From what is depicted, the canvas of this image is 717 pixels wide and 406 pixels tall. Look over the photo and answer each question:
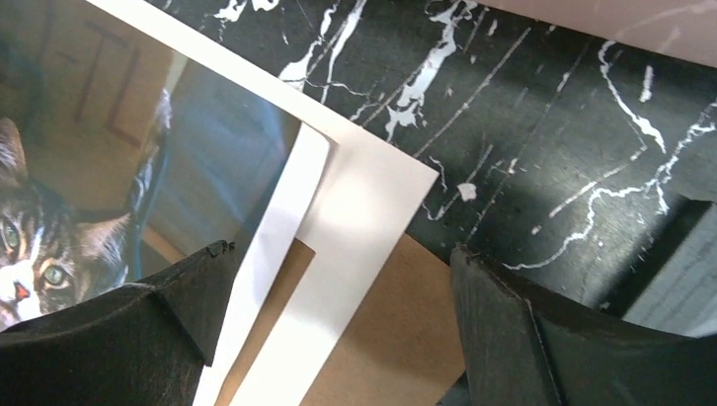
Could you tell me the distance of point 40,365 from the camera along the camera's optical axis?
5.9cm

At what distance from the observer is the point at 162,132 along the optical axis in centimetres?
18.8

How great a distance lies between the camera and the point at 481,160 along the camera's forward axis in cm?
14.9

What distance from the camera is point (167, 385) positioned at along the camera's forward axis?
9.7cm

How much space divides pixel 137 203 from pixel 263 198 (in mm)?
64

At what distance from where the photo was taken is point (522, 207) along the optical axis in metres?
0.15

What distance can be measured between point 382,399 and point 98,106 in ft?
0.59

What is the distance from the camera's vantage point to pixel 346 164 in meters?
0.16

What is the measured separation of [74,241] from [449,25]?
195mm

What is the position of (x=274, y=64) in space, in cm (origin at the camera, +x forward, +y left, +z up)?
(17.1, 3.4, 5.5)

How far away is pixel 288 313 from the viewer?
0.568 feet

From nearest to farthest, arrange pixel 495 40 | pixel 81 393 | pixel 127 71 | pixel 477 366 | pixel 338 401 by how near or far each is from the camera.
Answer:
pixel 81 393
pixel 477 366
pixel 495 40
pixel 338 401
pixel 127 71

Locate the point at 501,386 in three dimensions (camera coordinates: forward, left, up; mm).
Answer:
(96, -32, -41)

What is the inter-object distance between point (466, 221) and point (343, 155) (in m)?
0.05

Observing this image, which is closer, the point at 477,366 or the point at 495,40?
the point at 477,366

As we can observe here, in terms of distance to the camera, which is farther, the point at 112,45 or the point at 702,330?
the point at 112,45

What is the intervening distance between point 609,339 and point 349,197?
11.2 centimetres

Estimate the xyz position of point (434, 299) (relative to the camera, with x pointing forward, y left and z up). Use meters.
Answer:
(0.156, -0.028, -0.035)

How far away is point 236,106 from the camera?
0.580 ft

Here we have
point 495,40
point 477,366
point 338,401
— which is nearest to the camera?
point 477,366

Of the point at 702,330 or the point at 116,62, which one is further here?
the point at 116,62

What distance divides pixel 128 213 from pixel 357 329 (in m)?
0.12

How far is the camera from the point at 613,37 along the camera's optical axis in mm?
124
